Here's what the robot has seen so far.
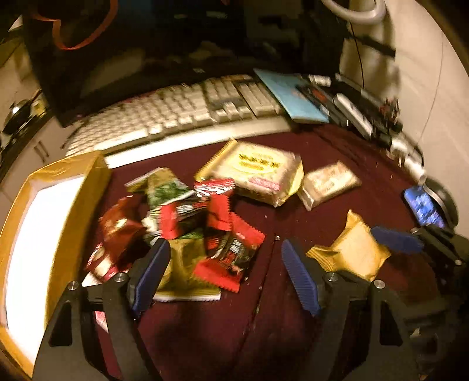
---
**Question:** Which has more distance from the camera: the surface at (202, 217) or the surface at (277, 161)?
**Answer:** surface at (277, 161)

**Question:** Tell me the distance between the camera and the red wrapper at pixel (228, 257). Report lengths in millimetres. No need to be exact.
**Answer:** 128

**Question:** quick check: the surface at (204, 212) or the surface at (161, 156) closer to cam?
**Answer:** surface at (204, 212)

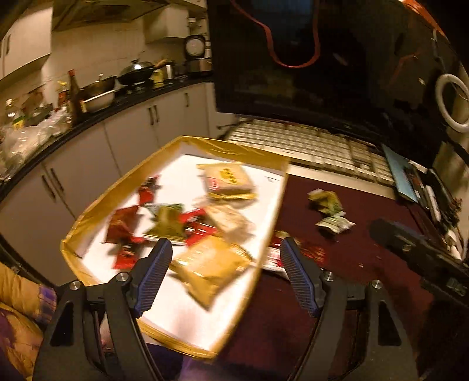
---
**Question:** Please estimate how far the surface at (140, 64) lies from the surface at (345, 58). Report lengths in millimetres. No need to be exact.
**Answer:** 1388

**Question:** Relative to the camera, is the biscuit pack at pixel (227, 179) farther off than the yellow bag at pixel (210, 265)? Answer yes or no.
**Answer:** Yes

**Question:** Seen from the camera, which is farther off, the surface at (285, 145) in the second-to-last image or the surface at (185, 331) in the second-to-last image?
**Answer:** surface at (285, 145) in the second-to-last image

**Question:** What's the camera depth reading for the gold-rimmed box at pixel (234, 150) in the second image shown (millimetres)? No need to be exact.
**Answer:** 345

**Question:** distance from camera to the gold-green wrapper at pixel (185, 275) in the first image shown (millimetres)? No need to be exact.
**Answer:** 117

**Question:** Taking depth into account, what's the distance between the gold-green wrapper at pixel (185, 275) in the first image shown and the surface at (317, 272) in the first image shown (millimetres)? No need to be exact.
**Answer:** 88

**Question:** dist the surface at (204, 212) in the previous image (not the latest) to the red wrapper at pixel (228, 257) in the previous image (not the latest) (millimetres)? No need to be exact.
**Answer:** 39

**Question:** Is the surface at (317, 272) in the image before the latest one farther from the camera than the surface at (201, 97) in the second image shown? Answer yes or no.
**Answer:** No

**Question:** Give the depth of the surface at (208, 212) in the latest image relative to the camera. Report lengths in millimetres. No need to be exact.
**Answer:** 239

